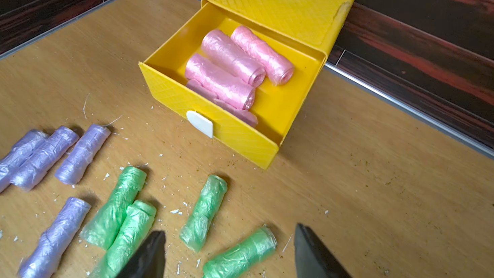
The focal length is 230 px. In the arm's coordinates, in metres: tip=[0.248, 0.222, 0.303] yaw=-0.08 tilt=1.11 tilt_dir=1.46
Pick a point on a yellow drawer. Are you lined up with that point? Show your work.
Yellow drawer: pixel (233, 136)
Going straight down, the gripper lands at: (212, 277)
Offset right in the image: about 0.016 m
Offset up in the image: about 0.123 m
Image right, in the arm's axes = (cos(yaw), sin(yaw)) = (cos(-0.08), sin(-0.08)) = (0.997, -0.080)
Image up, in the arm's axes = (-sin(yaw), cos(yaw)) = (0.080, 0.997)
Move = offset right * image right + offset up * image up = 0.016 * (0.997, -0.080) + 0.123 * (0.080, 0.997) = (0.026, 0.121) m
New position = tip + move = (0.248, 0.222) + (0.026, 0.121) = (0.274, 0.343) m
Distance to move = sqrt(0.026^2 + 0.121^2) = 0.124 m
Lined up (within 0.02 m)? 0.124 >= 0.02, so no
